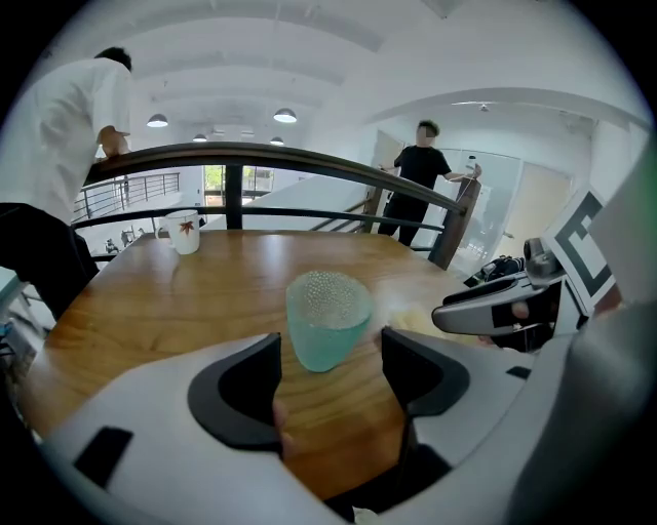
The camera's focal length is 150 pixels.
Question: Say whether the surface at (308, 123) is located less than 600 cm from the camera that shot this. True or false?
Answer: true

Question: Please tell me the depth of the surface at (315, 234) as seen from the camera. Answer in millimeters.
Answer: Maybe 558 mm.

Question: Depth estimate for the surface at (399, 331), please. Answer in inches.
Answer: It's about 3.1 in away.

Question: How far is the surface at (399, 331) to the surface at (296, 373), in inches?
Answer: Estimated: 5.1 in.

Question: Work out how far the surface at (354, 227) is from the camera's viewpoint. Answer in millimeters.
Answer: Roughly 2356 mm.

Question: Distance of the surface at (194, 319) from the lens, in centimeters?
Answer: The camera is 17.1 cm from the surface at (194, 319).

